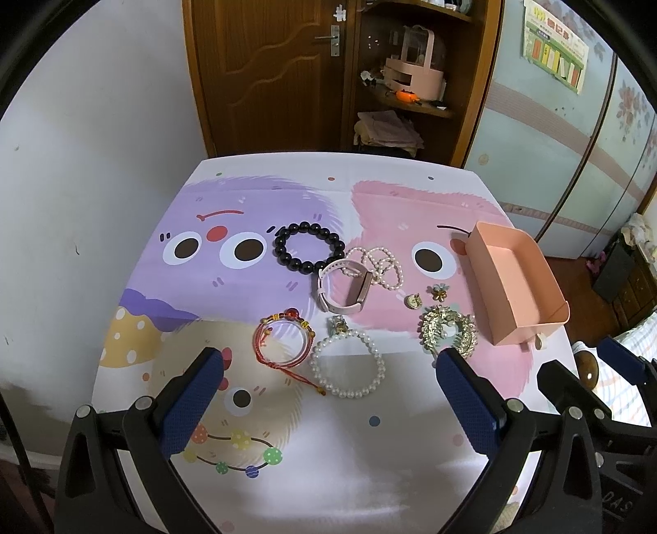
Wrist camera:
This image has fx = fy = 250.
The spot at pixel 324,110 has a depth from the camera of 1.223 m.
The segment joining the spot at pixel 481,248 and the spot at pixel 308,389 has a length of 0.285 m.
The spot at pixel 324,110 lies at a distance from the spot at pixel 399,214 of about 1.208 m.
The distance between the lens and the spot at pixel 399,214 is 0.389 m.
